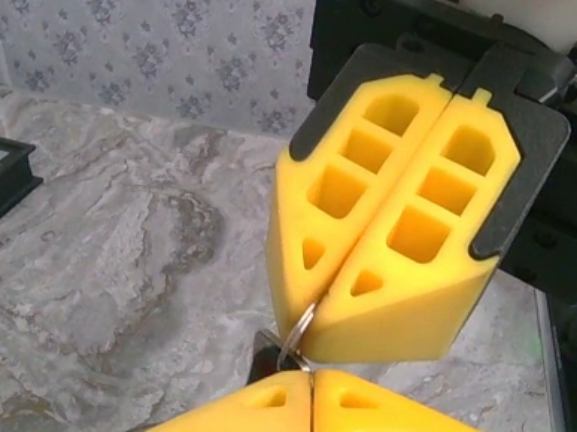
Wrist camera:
The surface at 18,207 and the surface at 87,9 differ in depth, and the closer of them is the surface at 18,207.
The 3D distance between the surface at 87,9 and the surface at 377,0 comes to 27.3 inches.
The distance from the camera to the surface at 377,0 is 5.8 inches.
Looking at the surface at 94,6 and the surface at 275,292, the camera sits closer to the surface at 275,292.
The distance between the lens and the surface at 206,419 is 3.0 inches.
The depth of the surface at 17,404 is 16.0 inches.
The segment joining the surface at 18,207 and the surface at 206,419 has a length of 21.7 inches.
